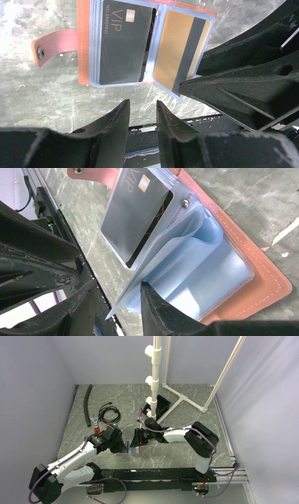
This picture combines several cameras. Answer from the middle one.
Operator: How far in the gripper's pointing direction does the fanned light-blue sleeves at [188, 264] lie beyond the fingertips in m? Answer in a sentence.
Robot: The axial distance from the jaws to the fanned light-blue sleeves at [188, 264] is 0.006 m.
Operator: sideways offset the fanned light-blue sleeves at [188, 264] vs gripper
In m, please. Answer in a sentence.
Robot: The lateral move that lines the hand up with the fanned light-blue sleeves at [188, 264] is 0.047 m right.
